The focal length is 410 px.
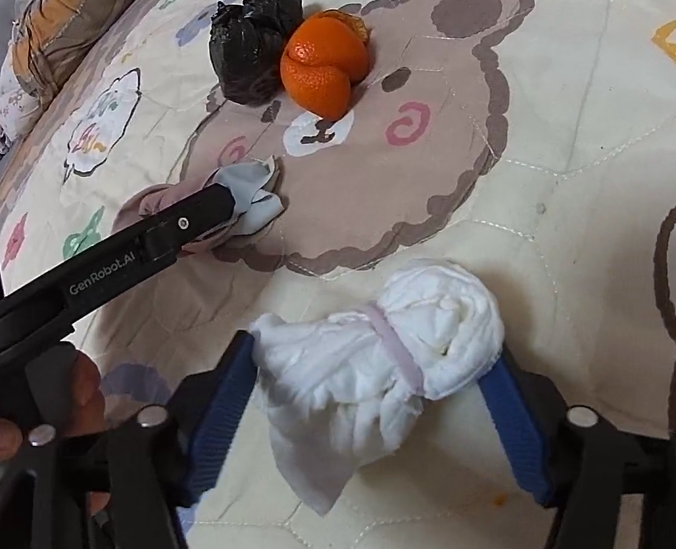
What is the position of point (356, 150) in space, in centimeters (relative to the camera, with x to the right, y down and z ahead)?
(0.8, -5.6, 17.7)

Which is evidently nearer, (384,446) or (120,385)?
(384,446)

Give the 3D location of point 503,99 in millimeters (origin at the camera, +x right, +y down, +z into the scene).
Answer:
(67, -70, 143)

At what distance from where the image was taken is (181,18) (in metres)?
0.412

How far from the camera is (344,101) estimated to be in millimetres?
186

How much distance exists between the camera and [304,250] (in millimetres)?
174

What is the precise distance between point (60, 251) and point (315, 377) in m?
0.346

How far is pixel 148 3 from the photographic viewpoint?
693mm

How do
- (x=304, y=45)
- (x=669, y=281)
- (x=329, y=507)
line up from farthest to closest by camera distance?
1. (x=304, y=45)
2. (x=329, y=507)
3. (x=669, y=281)

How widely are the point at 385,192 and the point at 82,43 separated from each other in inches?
46.63

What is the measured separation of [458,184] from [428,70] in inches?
2.65

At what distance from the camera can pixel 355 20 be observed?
0.193m

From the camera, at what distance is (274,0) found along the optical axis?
0.197 m

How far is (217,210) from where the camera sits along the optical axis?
0.178 meters

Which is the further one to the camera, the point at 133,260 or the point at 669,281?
the point at 133,260

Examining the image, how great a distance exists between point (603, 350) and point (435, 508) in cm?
6.9

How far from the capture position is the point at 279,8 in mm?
198

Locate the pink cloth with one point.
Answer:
[148, 206]
